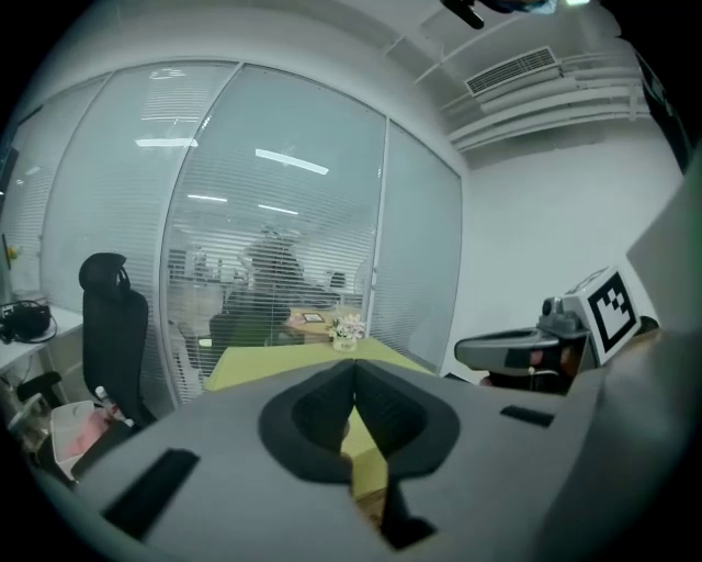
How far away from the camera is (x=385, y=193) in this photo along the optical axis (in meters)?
0.953

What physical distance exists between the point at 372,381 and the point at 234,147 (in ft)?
3.202

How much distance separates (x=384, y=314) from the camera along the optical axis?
1012 mm

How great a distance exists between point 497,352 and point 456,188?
1.856 meters

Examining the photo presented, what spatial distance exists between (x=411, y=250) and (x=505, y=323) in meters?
1.099

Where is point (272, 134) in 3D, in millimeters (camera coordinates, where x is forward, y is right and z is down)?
(612, -394, -717)

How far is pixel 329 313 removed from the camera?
2.814 ft

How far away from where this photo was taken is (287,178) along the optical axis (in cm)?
68.7

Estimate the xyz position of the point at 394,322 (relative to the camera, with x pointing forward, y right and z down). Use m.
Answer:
(1.060, 0.276, 0.281)

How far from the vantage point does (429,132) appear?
1.130 m

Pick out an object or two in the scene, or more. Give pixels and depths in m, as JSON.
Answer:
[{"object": "table", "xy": [274, 359], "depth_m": 0.604}]

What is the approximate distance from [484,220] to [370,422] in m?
1.972

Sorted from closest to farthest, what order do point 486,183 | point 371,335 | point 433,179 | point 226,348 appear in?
point 226,348 → point 371,335 → point 433,179 → point 486,183

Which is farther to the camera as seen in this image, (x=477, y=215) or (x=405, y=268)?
(x=477, y=215)

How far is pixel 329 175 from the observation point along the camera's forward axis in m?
0.783

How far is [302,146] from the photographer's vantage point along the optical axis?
0.693 m

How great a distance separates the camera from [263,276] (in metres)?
0.690

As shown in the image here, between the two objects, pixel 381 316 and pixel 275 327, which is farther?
pixel 381 316
